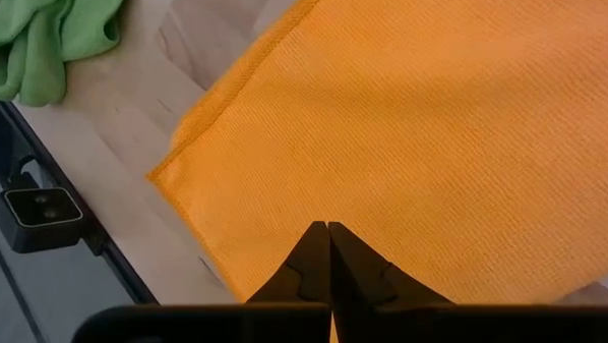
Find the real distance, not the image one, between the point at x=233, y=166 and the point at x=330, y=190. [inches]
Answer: about 2.7 in
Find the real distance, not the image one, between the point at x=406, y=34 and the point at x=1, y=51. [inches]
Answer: about 13.3 in
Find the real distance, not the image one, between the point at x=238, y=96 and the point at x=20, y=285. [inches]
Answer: about 90.4 in
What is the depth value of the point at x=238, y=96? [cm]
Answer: about 21.3 cm
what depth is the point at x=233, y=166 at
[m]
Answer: about 0.214 m
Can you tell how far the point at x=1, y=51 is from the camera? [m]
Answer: about 0.285 m
